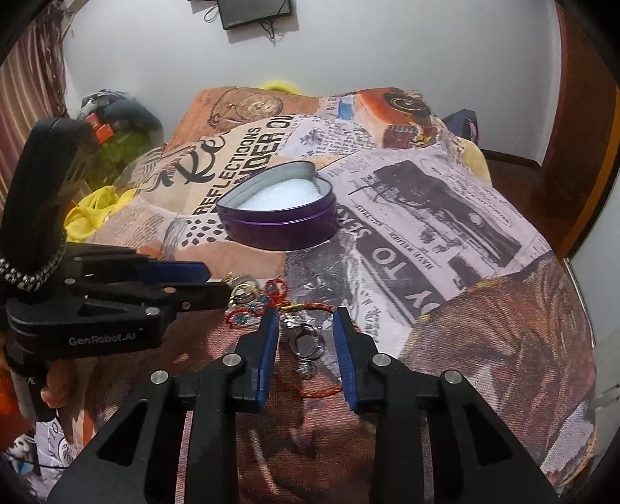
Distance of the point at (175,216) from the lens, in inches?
Approximately 9.9 in.
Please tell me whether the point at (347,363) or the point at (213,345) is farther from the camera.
The point at (213,345) is deeper.
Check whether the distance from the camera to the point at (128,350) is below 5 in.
Yes
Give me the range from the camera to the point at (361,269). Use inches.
Approximately 6.0 in.
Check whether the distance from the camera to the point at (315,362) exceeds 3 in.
Yes
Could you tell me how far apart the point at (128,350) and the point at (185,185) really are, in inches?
It comes to 11.0 in.
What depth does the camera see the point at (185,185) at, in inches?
11.8 in, roughly.
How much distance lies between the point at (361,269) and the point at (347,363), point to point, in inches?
3.2 in
